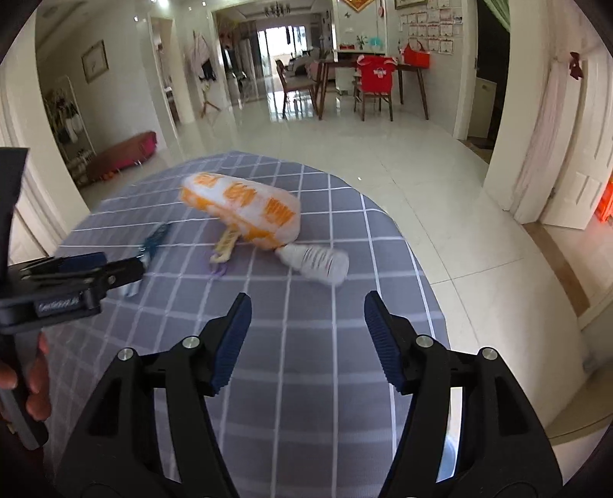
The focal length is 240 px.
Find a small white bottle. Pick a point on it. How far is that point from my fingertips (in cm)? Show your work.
Where the fingertips would meet: at (309, 301), depth ≈ 12.9 cm
Small white bottle: at (320, 263), depth ≈ 17.1 cm
Ahead = object depth - fingertip depth = 17.1 - 12.9 = 4.2 cm
Right of the fingertips ≈ 0.8 cm
Down from the fingertips ≈ -1.7 cm
Straight-line distance = √(ahead² + right² + down²) = √(4.2² + 0.8² + (-1.7)²) = 4.6 cm
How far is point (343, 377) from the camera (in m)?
0.116
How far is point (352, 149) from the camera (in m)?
1.896
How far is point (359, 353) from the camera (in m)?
0.126
